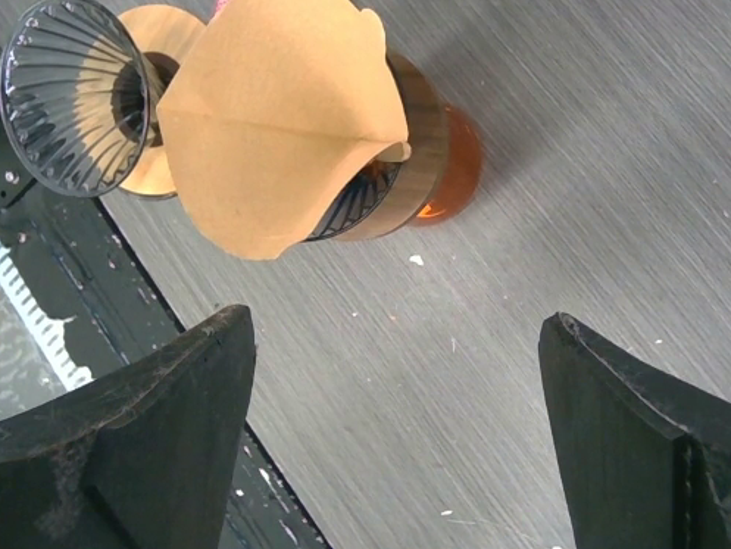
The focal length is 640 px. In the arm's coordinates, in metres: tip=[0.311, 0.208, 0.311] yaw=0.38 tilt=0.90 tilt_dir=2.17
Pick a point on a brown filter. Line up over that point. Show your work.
Brown filter: at (286, 109)
Where the gripper would land: (516, 273)
Gap right in the image ≈ -0.064 m
Gap up in the image ≈ 0.070 m
Image right, in the arm's axes = (cos(yaw), sin(yaw)) = (cos(0.38), sin(0.38)) = (0.929, 0.371)
Image up, in the arm's axes = (-sin(yaw), cos(yaw)) = (-0.371, 0.929)
Move = gap right × image right + gap up × image up = -0.064 × (0.929, 0.371) + 0.070 × (-0.371, 0.929) = (-0.085, 0.041) m
Target = tip + move = (0.311, 0.208) + (-0.085, 0.041) = (0.226, 0.249) m
Distance to move = √((-0.085)² + 0.041²) = 0.094 m
Already lined up (within 0.02 m)? 0.094 ≥ 0.02, so no
